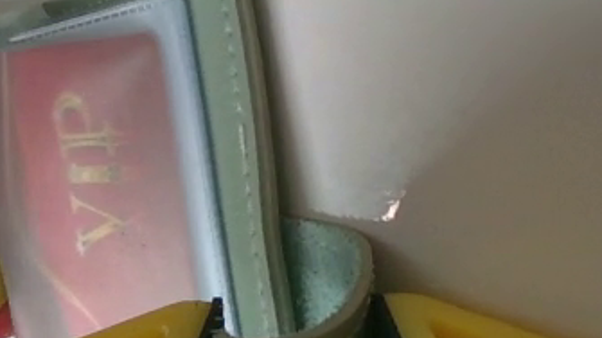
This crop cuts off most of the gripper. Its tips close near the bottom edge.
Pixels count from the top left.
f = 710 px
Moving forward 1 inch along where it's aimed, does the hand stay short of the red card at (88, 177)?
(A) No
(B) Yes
B
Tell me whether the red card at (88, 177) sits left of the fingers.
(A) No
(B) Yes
B
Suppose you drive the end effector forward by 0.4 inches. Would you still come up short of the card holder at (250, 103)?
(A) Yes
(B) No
A
